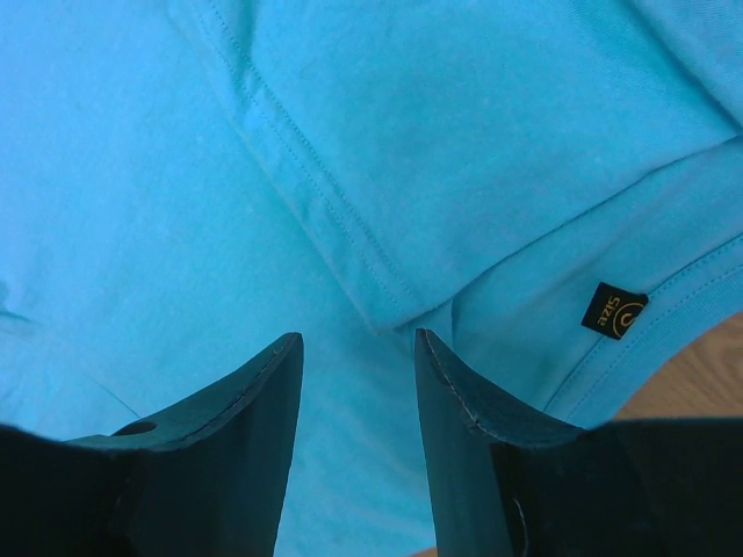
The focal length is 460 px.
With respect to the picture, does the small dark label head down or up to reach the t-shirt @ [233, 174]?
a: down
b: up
b
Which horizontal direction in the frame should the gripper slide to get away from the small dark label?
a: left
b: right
a
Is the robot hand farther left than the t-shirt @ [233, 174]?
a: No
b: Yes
a
